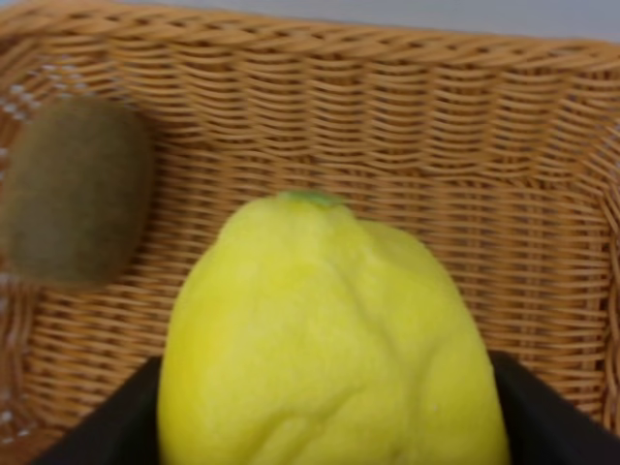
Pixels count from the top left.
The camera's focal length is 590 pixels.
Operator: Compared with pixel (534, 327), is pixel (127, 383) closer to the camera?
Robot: Yes
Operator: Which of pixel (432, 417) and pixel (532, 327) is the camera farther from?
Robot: Pixel (532, 327)
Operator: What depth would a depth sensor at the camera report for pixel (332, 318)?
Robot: 10 centimeters
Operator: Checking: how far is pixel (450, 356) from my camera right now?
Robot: 10 centimeters
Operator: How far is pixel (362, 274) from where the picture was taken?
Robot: 10 centimeters
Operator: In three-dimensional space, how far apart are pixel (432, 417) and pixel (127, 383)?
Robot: 6 centimeters
